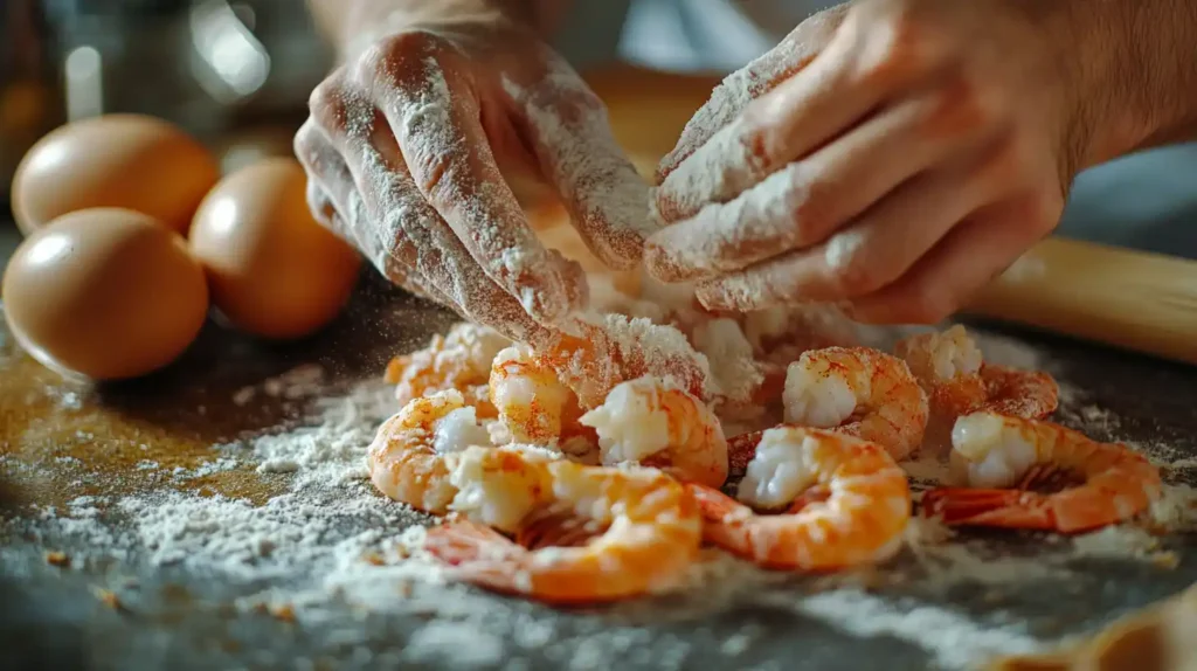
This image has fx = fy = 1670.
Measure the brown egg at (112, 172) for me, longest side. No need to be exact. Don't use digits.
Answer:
Six centimetres.
